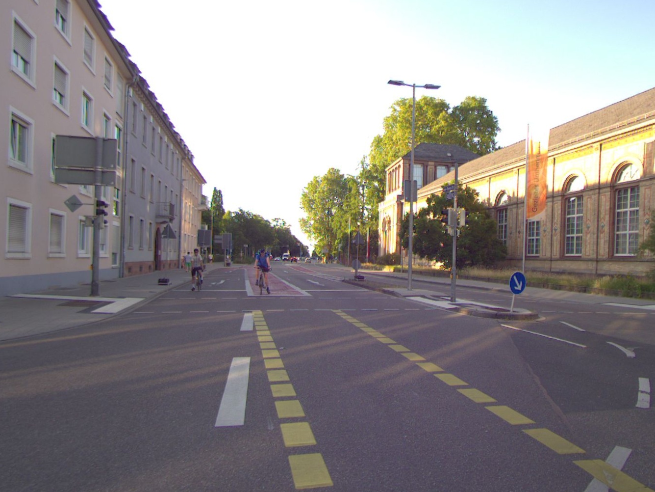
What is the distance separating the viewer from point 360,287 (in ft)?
67.5

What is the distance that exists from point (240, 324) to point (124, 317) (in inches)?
113

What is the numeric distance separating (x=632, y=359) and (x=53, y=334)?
9680 mm

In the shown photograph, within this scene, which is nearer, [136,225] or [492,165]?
[136,225]

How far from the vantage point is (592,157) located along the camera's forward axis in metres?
32.4

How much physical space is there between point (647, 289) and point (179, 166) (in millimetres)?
44467

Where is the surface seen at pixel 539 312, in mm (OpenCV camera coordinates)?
(5793, 1728, 12860)

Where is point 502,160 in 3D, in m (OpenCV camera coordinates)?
(16.25, -7.59, 44.04)

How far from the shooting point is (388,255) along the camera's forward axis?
62987 millimetres

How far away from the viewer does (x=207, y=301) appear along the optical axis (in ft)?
47.9

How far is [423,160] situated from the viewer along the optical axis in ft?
239

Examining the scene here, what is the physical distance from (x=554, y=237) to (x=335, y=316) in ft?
99.5

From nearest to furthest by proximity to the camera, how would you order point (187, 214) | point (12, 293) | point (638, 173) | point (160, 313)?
point (160, 313) → point (12, 293) → point (638, 173) → point (187, 214)

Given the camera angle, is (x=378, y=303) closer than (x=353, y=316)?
No

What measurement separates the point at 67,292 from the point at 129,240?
16.4m

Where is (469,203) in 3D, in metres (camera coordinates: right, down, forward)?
(13.29, -3.82, 44.48)

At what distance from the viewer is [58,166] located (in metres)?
16.5

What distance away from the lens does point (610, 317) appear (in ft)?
41.3

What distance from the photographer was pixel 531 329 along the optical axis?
953 centimetres

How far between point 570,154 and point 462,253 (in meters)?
11.2

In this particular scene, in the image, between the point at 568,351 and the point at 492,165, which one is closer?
the point at 568,351

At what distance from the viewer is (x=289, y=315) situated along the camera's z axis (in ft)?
37.4

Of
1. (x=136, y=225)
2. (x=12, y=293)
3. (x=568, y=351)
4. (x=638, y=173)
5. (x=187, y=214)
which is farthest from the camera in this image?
(x=187, y=214)
